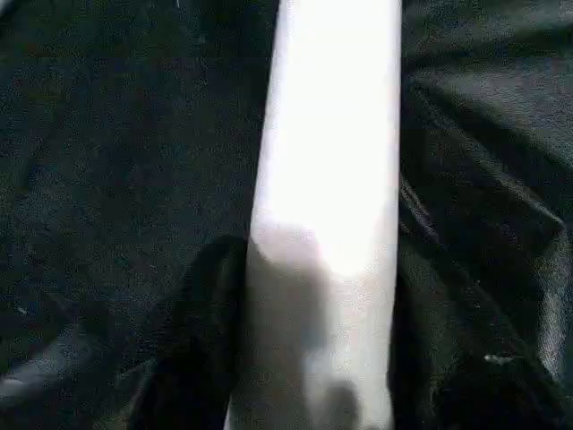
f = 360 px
- Work out how far the point at (x=154, y=380) is from the leg located at (x=331, y=179). Use millimeters.
= 59
- the camera and the point at (x=418, y=277) more than 150 mm apart? Answer yes or no.
= No
- I'd like the distance from the camera to the leg located at (x=331, y=179). Use millimeters.
= 90
- What's the distance from my viewpoint to the point at (x=309, y=263)? Use millimeters.
= 86
- How far away does the point at (x=217, y=260) sit from the point where this was shot? Use millimeters.
= 89
- Which sits further from the lens, the point at (x=269, y=210) or the point at (x=154, y=380)?
= point at (x=269, y=210)
